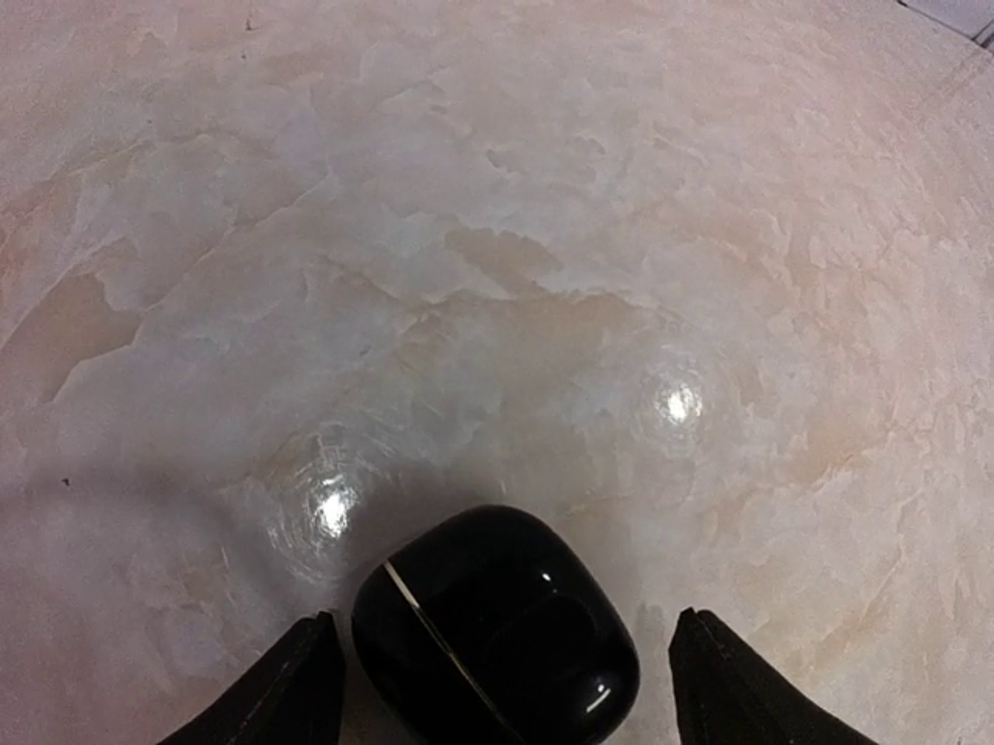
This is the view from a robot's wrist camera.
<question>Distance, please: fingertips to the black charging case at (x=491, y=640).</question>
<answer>1.2 cm</answer>
